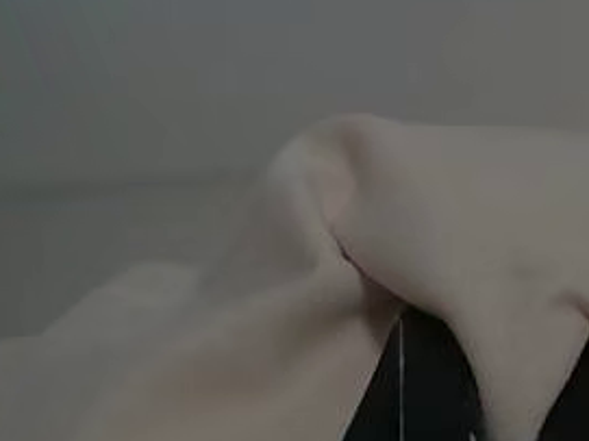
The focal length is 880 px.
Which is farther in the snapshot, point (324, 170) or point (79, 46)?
point (79, 46)

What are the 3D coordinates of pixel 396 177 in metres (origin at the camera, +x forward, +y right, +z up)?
(0.118, 0.014, 0.006)

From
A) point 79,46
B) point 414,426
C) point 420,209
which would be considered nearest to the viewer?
point 414,426

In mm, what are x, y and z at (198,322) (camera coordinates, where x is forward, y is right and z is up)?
(115, -12, -13)

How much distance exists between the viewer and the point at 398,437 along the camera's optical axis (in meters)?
0.076

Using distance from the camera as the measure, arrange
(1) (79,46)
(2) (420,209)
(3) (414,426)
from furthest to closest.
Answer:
1. (1) (79,46)
2. (2) (420,209)
3. (3) (414,426)

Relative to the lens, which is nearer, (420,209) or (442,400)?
(442,400)

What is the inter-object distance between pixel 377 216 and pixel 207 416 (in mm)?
32

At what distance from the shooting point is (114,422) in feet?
0.354

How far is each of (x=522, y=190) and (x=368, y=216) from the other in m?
0.020

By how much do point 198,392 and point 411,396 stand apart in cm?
3.5

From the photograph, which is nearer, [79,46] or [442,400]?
[442,400]

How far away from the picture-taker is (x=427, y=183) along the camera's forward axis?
114mm

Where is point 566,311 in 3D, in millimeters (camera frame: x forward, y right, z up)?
(88, 28, -9)

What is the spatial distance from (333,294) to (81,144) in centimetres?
83.3

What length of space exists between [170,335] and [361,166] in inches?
1.37

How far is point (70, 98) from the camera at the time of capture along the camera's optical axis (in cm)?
88.5

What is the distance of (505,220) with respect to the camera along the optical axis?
0.106 metres

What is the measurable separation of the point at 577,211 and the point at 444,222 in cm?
1.8

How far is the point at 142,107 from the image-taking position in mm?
875

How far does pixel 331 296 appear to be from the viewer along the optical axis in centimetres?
11.2

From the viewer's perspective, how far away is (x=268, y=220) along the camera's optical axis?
0.129 metres

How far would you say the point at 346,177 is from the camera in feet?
0.413
